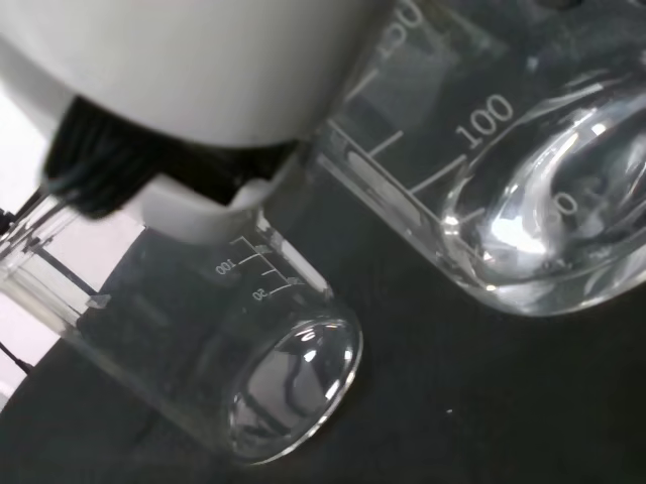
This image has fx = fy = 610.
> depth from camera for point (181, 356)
Close to 20.5 centimeters.
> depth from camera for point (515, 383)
Close to 14.6 centimeters.
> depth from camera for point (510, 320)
Close to 16.2 centimeters.
